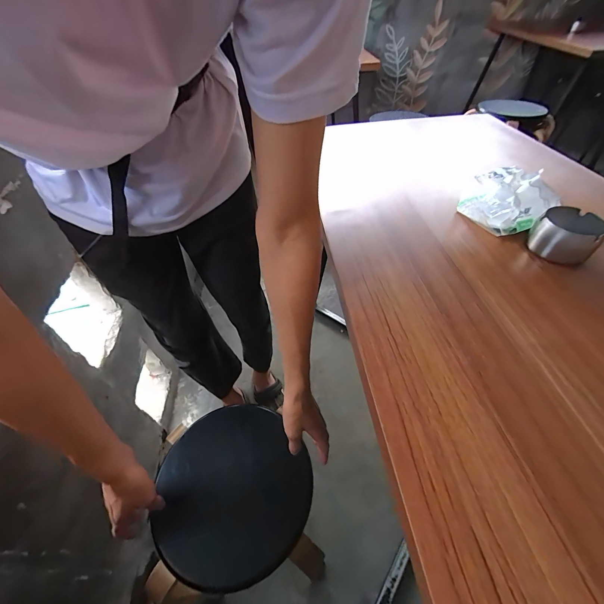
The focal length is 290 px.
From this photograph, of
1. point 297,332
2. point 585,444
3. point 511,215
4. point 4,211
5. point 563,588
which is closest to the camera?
point 563,588

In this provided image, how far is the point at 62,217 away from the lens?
18.48 inches

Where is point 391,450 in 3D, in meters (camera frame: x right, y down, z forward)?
(0.084, 0.140, 0.272)

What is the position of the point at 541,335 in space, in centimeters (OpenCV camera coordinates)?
(29.0, 4.0, 34.9)

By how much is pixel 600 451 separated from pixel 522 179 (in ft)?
1.363

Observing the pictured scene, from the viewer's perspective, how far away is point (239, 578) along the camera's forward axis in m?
0.451

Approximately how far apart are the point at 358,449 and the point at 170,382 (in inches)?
29.35

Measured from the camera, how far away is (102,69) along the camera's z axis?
0.646 ft

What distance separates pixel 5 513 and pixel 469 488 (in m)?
0.668

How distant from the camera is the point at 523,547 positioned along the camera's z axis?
222 mm

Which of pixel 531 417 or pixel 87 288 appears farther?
pixel 87 288

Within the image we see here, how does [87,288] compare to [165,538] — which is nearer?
[165,538]

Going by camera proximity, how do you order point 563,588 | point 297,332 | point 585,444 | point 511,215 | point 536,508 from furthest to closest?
point 511,215
point 297,332
point 585,444
point 536,508
point 563,588

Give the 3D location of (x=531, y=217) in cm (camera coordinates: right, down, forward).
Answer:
(36.7, -13.6, 46.3)

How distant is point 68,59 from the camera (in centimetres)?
17.6

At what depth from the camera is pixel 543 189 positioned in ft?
1.501

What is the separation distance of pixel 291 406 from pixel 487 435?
269 millimetres

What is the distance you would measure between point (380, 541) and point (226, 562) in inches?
20.29

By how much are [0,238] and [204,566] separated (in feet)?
2.124

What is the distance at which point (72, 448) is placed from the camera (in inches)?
13.77

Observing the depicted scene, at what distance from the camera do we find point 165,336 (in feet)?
2.179

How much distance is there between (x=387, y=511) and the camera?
0.827 metres
